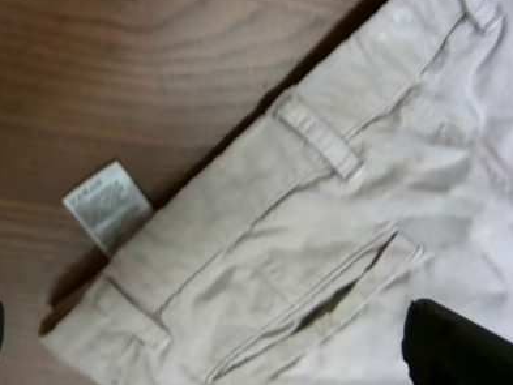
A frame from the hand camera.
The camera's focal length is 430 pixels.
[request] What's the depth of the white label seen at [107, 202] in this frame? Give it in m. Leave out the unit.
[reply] 0.228
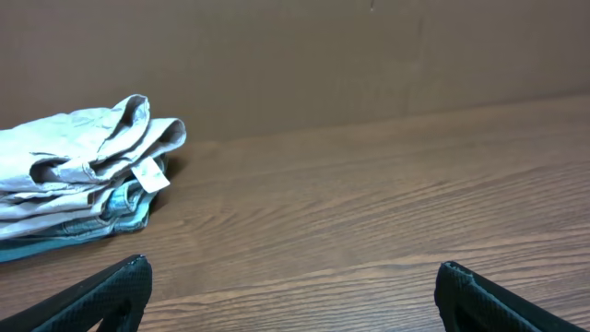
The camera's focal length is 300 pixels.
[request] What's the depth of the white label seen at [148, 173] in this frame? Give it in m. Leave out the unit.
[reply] 0.403
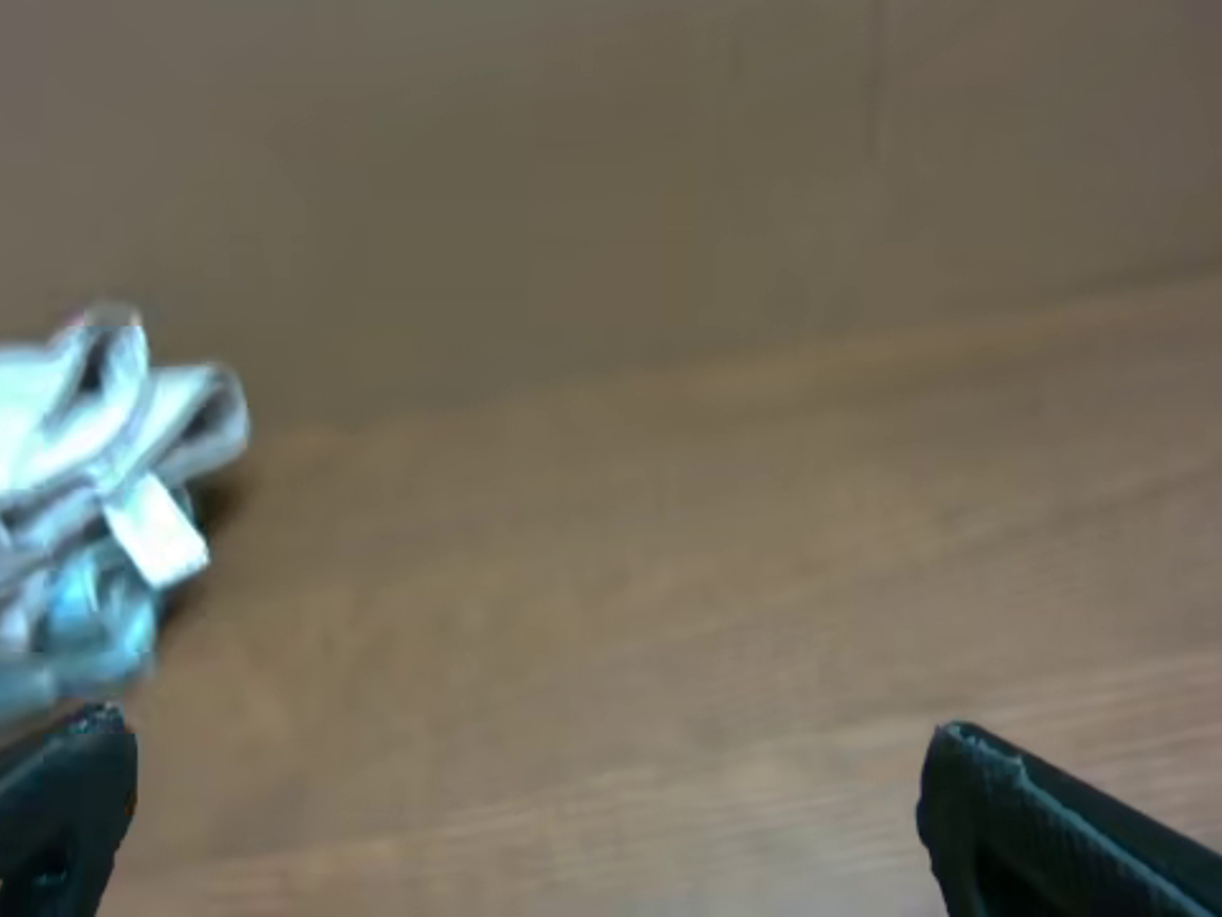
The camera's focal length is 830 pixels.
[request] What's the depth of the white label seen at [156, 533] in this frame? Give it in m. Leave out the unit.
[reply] 0.411
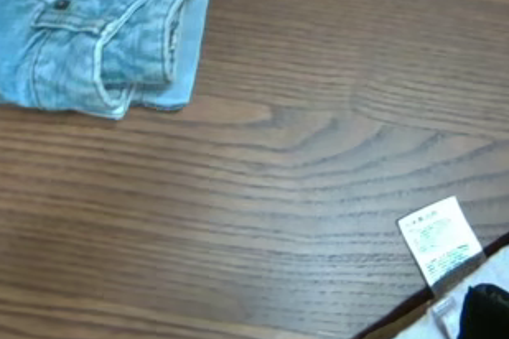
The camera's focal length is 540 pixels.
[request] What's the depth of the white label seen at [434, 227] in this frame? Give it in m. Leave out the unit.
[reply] 0.298
